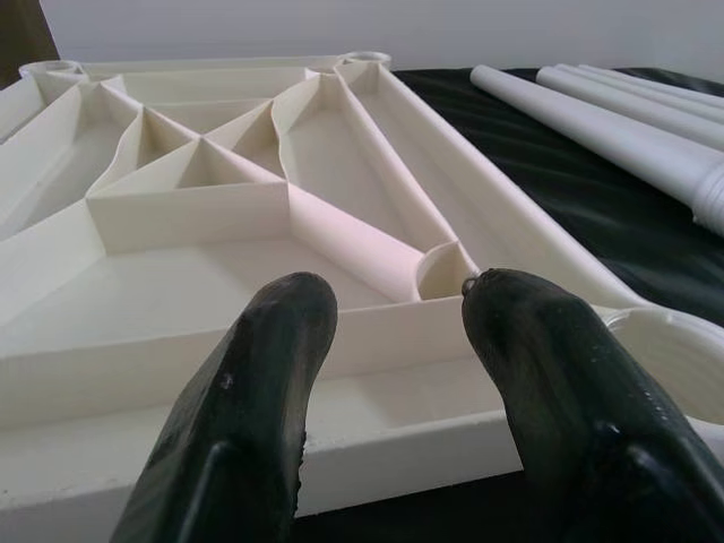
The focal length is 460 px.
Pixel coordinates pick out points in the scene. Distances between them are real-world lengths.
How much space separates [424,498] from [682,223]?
275 mm

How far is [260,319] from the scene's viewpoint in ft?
0.231

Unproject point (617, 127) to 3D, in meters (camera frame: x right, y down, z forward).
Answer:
(0.209, -0.122, 0.381)

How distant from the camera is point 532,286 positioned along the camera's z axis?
8.1 cm

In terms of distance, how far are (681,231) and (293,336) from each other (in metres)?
0.318

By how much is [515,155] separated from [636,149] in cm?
9.2

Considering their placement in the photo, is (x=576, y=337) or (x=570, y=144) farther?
(x=570, y=144)

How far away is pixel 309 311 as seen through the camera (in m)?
0.082

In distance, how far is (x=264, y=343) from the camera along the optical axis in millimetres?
66

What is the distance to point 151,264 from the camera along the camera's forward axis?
0.750ft

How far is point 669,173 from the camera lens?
0.326 m

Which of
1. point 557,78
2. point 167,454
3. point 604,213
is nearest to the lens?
point 167,454

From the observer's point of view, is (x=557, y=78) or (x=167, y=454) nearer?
(x=167, y=454)

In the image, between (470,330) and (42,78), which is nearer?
(470,330)

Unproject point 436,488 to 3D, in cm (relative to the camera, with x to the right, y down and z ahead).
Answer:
(2.2, 6.8, 14.4)

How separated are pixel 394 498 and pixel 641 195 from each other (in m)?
0.308

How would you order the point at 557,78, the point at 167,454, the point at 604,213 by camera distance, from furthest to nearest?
the point at 557,78 → the point at 604,213 → the point at 167,454

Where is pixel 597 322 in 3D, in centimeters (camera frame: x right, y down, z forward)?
(3.4, 0.7, 6.7)

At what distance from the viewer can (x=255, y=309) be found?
7.4 cm

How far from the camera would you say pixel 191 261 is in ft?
0.755

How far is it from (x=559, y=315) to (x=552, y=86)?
0.617 meters

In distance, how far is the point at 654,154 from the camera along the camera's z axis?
0.340 metres

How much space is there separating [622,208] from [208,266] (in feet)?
0.921
